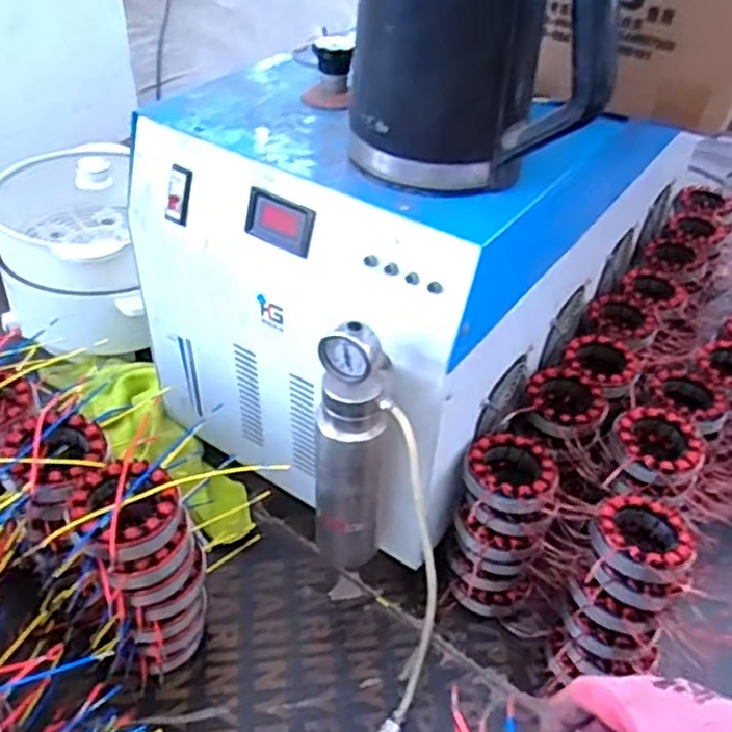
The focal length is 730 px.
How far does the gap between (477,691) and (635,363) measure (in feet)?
1.292

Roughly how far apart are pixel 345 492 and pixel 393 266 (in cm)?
20.5

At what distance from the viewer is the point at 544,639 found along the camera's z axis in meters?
0.728

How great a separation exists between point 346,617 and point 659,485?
1.115ft

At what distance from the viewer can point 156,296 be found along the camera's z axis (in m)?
0.766

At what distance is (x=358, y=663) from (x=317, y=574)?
109mm

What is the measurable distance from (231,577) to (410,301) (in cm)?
40.7

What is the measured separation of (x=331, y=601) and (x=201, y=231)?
40.1 centimetres

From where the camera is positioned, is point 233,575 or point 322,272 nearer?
point 322,272

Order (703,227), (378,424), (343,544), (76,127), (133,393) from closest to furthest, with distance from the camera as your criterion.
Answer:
(378,424)
(343,544)
(133,393)
(703,227)
(76,127)

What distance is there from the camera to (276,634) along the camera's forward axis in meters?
0.739

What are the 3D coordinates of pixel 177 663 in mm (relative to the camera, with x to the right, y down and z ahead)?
(-183, 289, 708)

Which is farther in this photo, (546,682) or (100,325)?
(100,325)

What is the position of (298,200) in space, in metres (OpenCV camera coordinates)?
(-0.055, -0.137, 0.605)

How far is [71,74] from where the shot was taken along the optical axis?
1.206m

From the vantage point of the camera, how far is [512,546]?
69.7 centimetres

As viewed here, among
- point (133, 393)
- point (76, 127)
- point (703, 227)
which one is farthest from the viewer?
point (76, 127)

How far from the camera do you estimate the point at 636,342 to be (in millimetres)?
841

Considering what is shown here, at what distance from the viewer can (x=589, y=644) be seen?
0.658 m

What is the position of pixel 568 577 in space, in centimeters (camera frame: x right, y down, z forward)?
(18.8, 19.6, 67.8)

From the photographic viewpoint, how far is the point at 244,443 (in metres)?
0.814

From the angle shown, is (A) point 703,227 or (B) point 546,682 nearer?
(B) point 546,682

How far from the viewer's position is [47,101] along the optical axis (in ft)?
3.900
